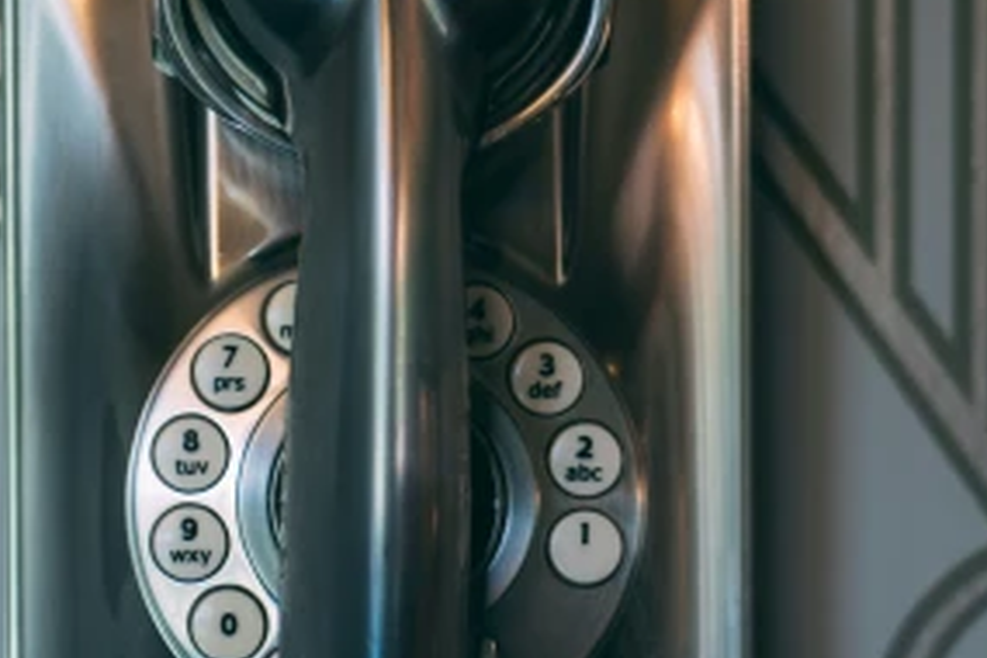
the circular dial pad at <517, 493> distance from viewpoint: 18 inches
